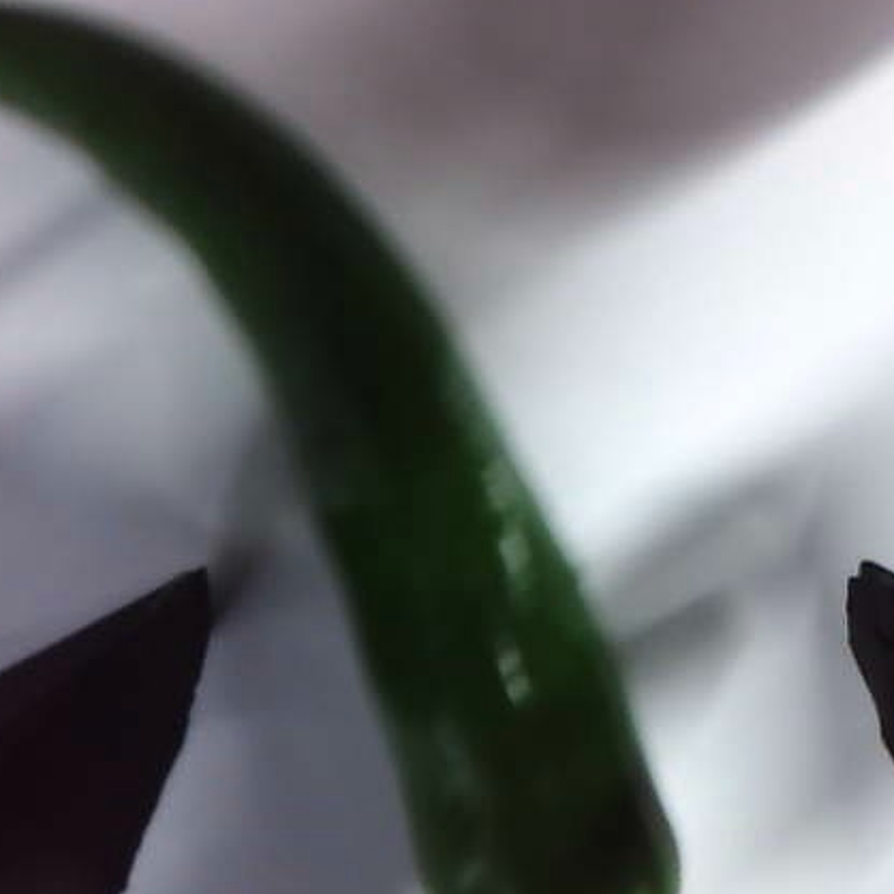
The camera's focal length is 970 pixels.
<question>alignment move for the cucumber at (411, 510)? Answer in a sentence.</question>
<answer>Move 0.6 in left and 0.7 in up to align with the cucumber at (411, 510).</answer>
